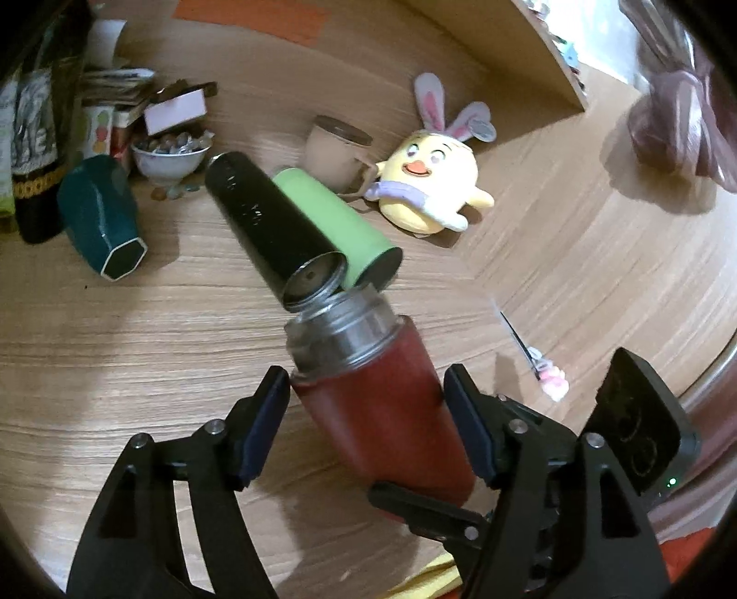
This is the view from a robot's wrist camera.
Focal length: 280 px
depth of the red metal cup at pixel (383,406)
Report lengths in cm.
10.2

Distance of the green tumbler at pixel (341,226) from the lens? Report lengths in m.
0.255

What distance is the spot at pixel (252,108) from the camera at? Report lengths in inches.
12.2

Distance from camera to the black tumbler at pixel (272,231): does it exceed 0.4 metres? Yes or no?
no

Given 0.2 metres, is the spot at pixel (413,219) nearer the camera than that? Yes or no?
no

